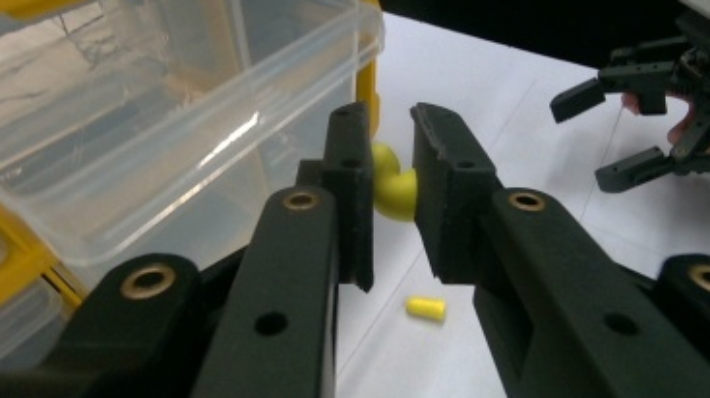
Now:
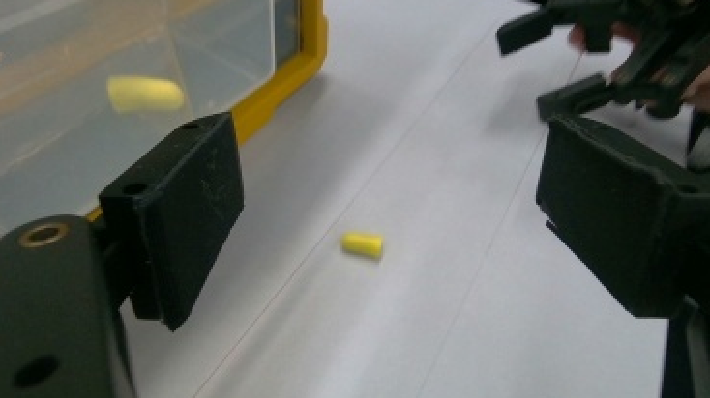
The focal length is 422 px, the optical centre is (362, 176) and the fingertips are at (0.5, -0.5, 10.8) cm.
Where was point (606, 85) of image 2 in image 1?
[664, 157]
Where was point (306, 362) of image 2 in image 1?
out of view
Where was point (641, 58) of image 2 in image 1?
[697, 130]
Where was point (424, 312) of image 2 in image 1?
[490, 375]
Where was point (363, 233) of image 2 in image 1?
[425, 297]
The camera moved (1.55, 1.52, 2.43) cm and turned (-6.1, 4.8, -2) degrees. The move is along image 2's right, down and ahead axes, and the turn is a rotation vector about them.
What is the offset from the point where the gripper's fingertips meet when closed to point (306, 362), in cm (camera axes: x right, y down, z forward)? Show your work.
Same point in image 1: out of view, so can't triangulate
Depth: about 21.7 cm
Right of the camera = (x - centre x) * depth / focal length = (306 - 362) * 21.7 / 422 = -2.9 cm
Down from the camera = (y - centre y) * depth / focal length = (362 - 176) * 21.7 / 422 = 9.6 cm
Offset = (right, down, depth) - fingertips = (-2.9, 9.6, 21.7) - (0.5, -0.5, 10.8) = (-3.4, 10.1, 10.9) cm
Between the fingers? no
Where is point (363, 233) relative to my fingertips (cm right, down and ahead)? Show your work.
Same point in image 1: (425, 297)
Lens distortion: small
With the camera's turn undone = (425, 297) rotated by (6.1, -4.8, 2) degrees = (385, 250)
Parallax in x = 385 - 363 = 22 px
Pixels from centre = 385 - 362 = 23 px
Depth = (focal length * move right - pixels from centre * move ahead) / parallax = (422 * 1.55 - 23 * 2.43) / 22 = (654.1 - 55.89) / 22 = 598.21 / 22 = 27.2 cm
Right of the camera = (x - centre x) * depth / focal length = (363 - 362) * 27.2 / 422 = 0.1 cm
Down from the camera = (y - centre y) * depth / focal length = (233 - 176) * 27.2 / 422 = 3.7 cm
Offset = (right, down, depth) - fingertips = (0.1, 3.7, 27.2) - (0.5, -0.5, 10.8) = (-0.4, 4.2, 16.4) cm
Between the fingers? no
